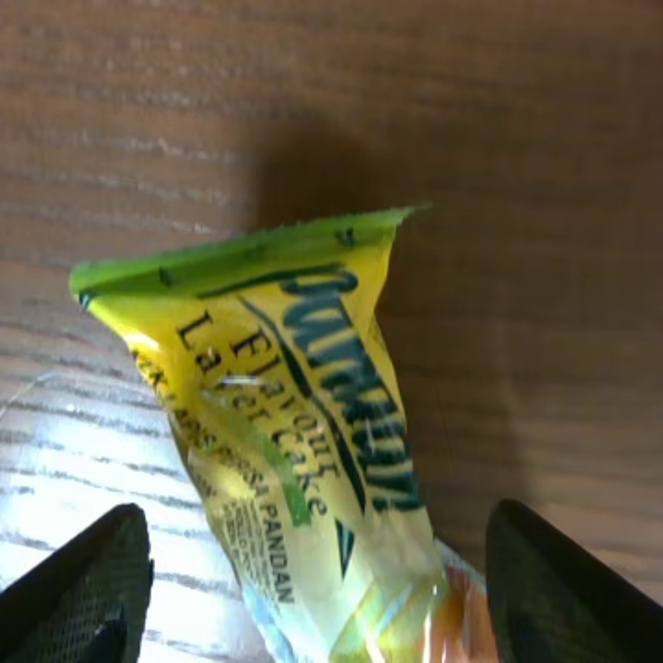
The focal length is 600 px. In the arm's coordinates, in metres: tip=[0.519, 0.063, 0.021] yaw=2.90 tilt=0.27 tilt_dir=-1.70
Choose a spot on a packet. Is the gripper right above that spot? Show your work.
Packet: pixel (280, 424)
Where the gripper would land: (308, 547)
Offset right in the image ≈ -0.003 m
Offset up in the image ≈ 0.022 m
Image right, in the arm's axes = (cos(yaw), sin(yaw)) = (cos(2.90), sin(2.90)) = (-0.971, 0.239)
Image up, in the arm's axes = (-sin(yaw), cos(yaw)) = (-0.239, -0.971)
Move = offset right × image right + offset up × image up = -0.003 × (-0.971, 0.239) + 0.022 × (-0.239, -0.971) = (-0.002, -0.022) m
Target = tip + move = (0.519, 0.063) + (-0.002, -0.022) = (0.517, 0.041) m
Length of the move = √((-0.002)² + (-0.022)²) = 0.022 m
Lined up (within 0.02 m)? 0.022 ≥ 0.02, so no
